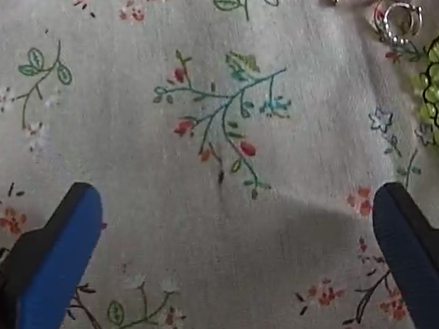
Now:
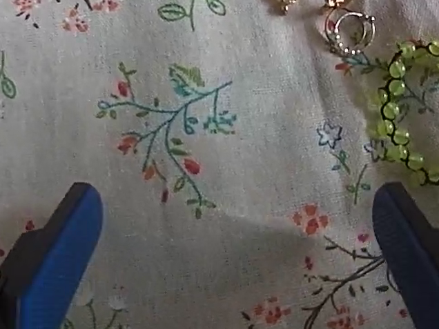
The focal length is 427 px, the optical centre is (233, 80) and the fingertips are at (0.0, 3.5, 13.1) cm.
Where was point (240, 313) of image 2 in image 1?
[294, 294]
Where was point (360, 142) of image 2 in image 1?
[410, 127]
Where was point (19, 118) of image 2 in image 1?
[75, 105]
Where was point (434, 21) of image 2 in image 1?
out of view
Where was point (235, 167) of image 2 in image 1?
[289, 150]
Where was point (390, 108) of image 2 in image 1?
[431, 92]
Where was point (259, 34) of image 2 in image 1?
[311, 23]
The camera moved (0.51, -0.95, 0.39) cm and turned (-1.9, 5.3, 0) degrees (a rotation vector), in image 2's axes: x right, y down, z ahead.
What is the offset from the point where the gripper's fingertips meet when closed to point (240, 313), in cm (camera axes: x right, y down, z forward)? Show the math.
Same point in image 1: (294, 294)
Lens distortion: too large to triangulate
Depth by eye ≈ 11.3 cm
Right of the camera ≈ 0.2 cm
Down from the camera ≈ 6.9 cm
From the fingertips = (right, down, depth) - fingertips = (0.2, 6.9, 11.3) - (0.0, 3.5, 13.1) = (0.2, 3.4, -1.8) cm
Between the fingers? no
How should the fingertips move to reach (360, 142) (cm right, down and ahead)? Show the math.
Same point in image 1: (410, 127)
Lens distortion: significant, but it mostly cancels in the depth
With the camera's turn undone = (410, 127) rotated by (1.9, -5.3, 0) degrees = (365, 111)
Parallax in y = 111 - 142 = -31 px
Pixels from centre = 111 - 80 = 31 px
Depth = (focal length · move down - pixels from centre · move ahead) / parallax = (427 · (-0.95) - 31 · 0.39) / (-31) = (-405.65 - 12.09) / (-31) = -417.74 / (-31) = 13.5 cm
Right of the camera ≈ 4.2 cm
Down from the camera ≈ 2.0 cm
From the fingertips = (right, down, depth) - fingertips = (4.2, 2.0, 13.5) - (0.0, 3.5, 13.1) = (4.2, -1.5, 0.4) cm
Between the fingers? maybe
